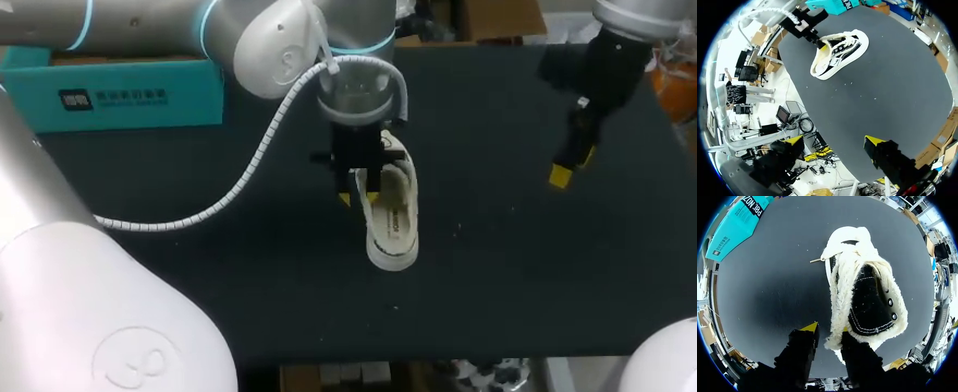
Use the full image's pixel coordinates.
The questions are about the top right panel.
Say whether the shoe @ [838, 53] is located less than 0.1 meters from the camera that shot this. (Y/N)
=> N.
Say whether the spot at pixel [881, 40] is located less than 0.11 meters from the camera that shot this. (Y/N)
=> N.
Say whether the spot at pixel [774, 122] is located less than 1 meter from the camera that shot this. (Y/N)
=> N.
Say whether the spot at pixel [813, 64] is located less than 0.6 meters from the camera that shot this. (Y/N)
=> Y.
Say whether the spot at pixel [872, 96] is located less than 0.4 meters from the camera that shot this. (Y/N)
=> Y.
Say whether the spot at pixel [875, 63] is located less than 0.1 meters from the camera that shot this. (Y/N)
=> N.
